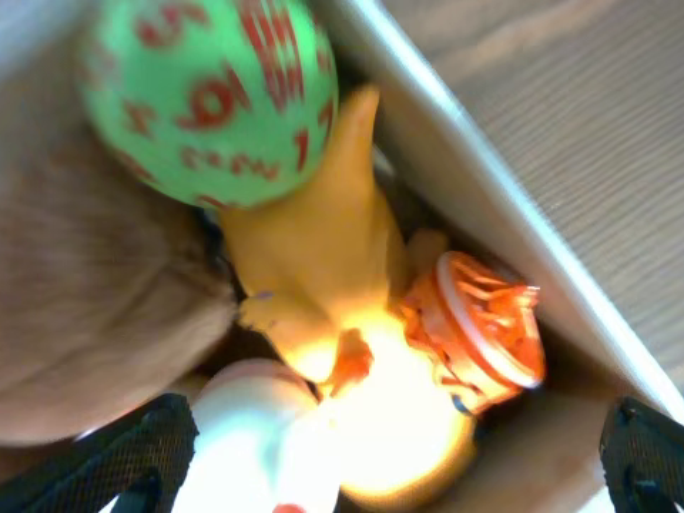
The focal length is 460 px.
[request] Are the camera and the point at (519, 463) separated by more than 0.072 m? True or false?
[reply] True
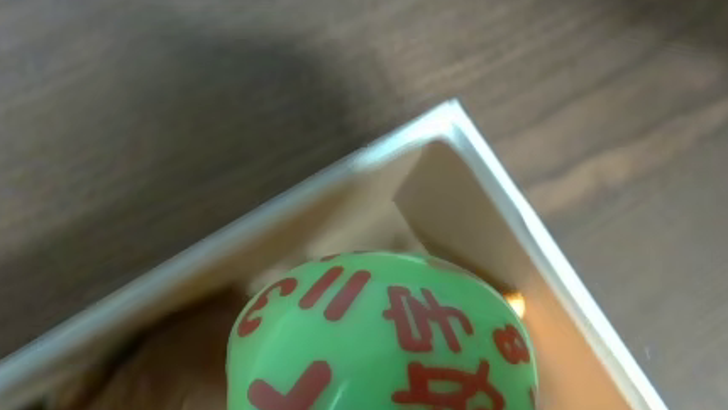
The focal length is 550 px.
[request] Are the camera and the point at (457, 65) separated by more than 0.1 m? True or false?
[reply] True
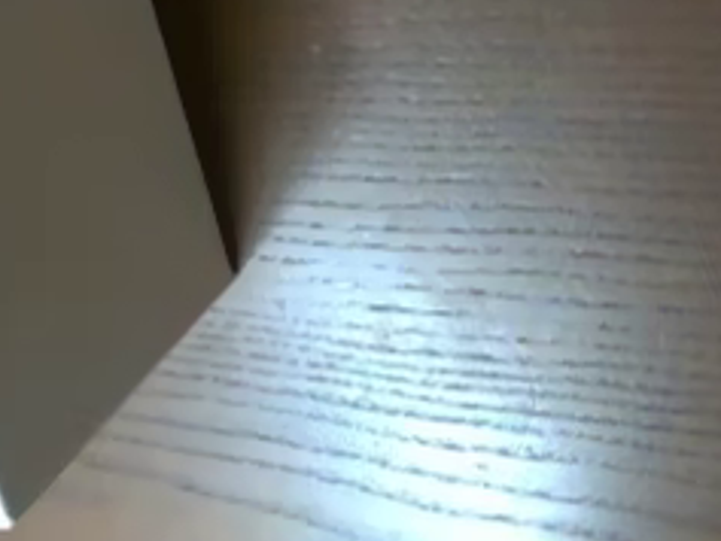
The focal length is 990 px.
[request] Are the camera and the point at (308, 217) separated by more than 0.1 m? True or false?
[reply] True
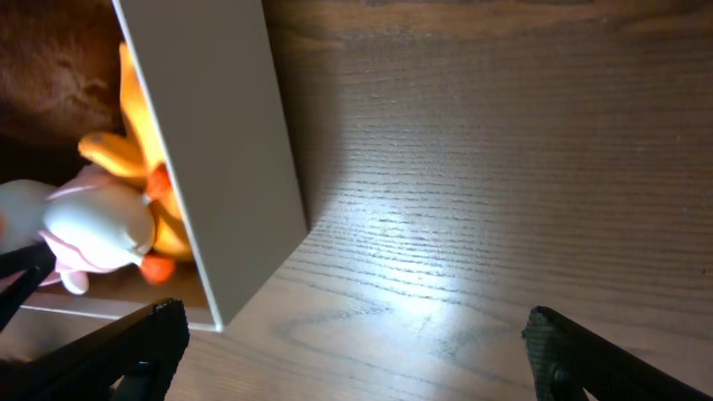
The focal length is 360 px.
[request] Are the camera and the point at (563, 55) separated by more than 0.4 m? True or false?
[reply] False
